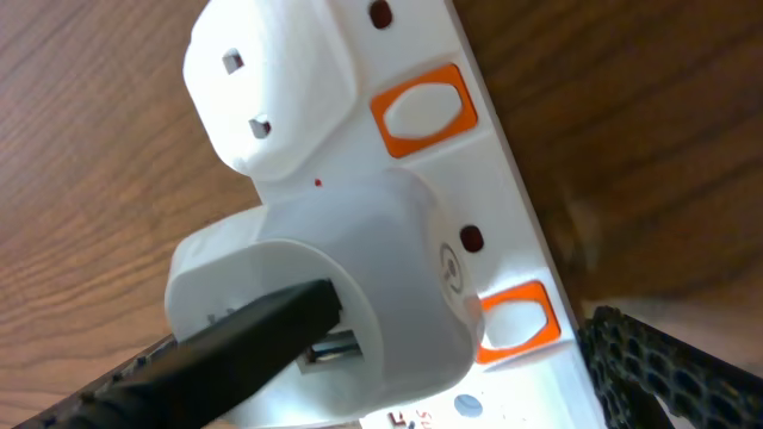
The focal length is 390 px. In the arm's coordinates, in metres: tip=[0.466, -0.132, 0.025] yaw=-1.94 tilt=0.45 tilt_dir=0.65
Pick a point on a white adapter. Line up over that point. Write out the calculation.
White adapter: pixel (361, 234)
Where the gripper would land: (377, 354)
Error right in the image ≈ 0.006 m (measured parallel to the ground, though from here the point appears left of the landing spot)
Error up in the image ≈ 0.037 m
Image right, in the arm's axes = (cos(yaw), sin(yaw)) = (cos(-1.94), sin(-1.94)) = (-0.361, -0.933)
Image up, in the arm's axes = (-sin(yaw), cos(yaw)) = (0.933, -0.361)
Move = error right * image right + error up * image up = 0.006 * (-0.361, -0.933) + 0.037 * (0.933, -0.361) = (0.032, -0.019) m
Target = tip + move = (0.466, -0.132) + (0.032, -0.019) = (0.498, -0.151) m
Distance to move = sqrt(0.032^2 + (-0.019)^2) = 0.037 m
Lined up before the move (within 0.02 m)? 0.037 >= 0.02, so no
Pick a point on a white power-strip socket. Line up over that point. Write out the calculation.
White power-strip socket: pixel (335, 84)
Where the gripper would land: (377, 354)
Error right in the image ≈ -0.012 m
Error up in the image ≈ 0.064 m
Image right, in the arm's axes = (cos(yaw), sin(yaw)) = (cos(-1.94), sin(-1.94)) = (-0.361, -0.933)
Image up, in the arm's axes = (-sin(yaw), cos(yaw)) = (0.933, -0.361)
Move = error right * image right + error up * image up = -0.012 * (-0.361, -0.933) + 0.064 * (0.933, -0.361) = (0.064, -0.012) m
Target = tip + move = (0.466, -0.132) + (0.064, -0.012) = (0.530, -0.144) m
Distance to move = sqrt(0.064^2 + (-0.012)^2) = 0.065 m
Lined up before the move (within 0.02 m)? 0.065 >= 0.02, so no
